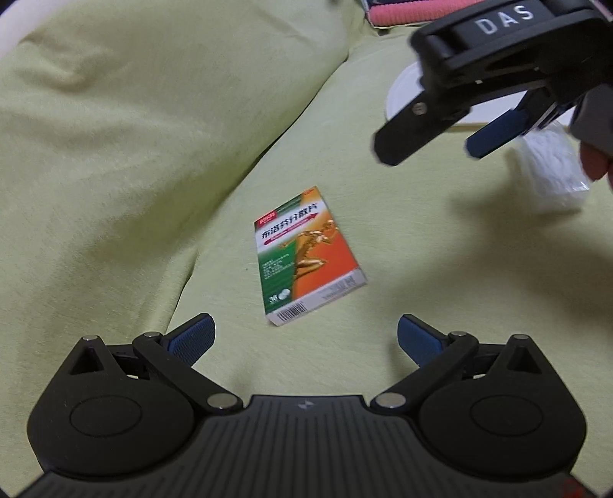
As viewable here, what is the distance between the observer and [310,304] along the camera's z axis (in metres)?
0.230

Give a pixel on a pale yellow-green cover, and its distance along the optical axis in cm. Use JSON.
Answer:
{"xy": [153, 115], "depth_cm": 32.1}

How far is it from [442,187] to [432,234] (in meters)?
0.053

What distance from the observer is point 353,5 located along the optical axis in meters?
0.715

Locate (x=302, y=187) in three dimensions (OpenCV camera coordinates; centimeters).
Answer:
(-0.5, -7.6, 35.2)

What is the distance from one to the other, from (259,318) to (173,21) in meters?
0.449

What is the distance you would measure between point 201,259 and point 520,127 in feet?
1.254

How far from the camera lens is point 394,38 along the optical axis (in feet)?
2.062

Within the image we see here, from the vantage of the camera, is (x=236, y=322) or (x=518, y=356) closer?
(x=518, y=356)

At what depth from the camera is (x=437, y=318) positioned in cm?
17.7

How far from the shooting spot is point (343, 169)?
33.0 cm

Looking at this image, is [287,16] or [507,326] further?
[287,16]

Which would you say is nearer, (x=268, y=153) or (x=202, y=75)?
(x=202, y=75)

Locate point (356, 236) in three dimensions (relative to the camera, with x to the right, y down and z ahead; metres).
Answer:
(0.046, -0.012, 0.262)

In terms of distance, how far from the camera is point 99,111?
0.868 ft

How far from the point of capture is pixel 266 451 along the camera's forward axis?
43 mm

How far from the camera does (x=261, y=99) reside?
0.448 metres

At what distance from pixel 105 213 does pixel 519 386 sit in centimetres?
37.5
